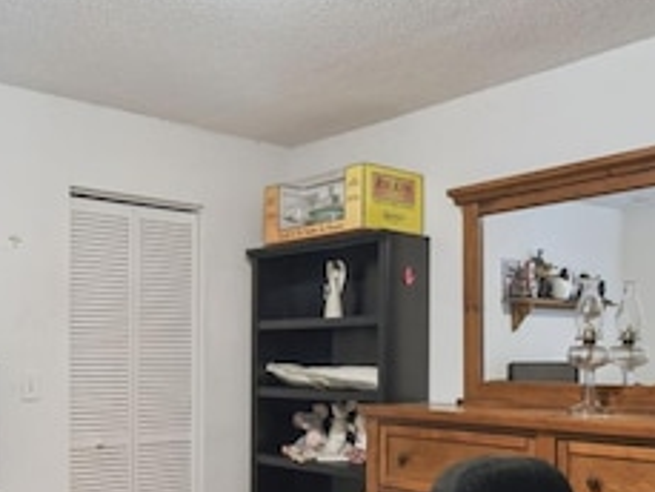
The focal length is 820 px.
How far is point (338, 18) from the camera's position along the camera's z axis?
3000 mm

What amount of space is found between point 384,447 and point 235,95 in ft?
5.54

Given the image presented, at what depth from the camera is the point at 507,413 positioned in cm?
305

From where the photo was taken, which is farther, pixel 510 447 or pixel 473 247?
pixel 473 247

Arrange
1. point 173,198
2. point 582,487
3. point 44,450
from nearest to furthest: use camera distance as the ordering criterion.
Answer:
point 582,487
point 44,450
point 173,198

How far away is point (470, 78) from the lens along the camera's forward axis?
368cm

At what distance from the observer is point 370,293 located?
13.3 feet

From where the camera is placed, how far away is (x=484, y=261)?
3695mm

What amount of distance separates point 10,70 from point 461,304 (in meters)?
2.18

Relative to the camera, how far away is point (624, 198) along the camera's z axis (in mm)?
3312

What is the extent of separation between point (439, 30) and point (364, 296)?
4.70 feet

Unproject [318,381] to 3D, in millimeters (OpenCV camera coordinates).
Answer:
(-54, 674, 3961)

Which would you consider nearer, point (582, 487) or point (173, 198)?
point (582, 487)

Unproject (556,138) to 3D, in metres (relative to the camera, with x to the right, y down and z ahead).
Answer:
(0.90, -0.41, 3.56)

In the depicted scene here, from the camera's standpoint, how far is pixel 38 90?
3591 mm

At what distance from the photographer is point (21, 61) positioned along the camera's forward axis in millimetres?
3255

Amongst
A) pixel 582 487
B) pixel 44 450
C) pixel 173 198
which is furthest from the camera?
pixel 173 198

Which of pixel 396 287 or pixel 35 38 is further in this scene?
pixel 396 287

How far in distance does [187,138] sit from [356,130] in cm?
87

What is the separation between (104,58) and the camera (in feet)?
10.7

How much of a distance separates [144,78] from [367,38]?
3.17 feet

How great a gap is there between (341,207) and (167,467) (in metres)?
1.55

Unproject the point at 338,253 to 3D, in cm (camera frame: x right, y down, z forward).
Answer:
(4, 5, 423)
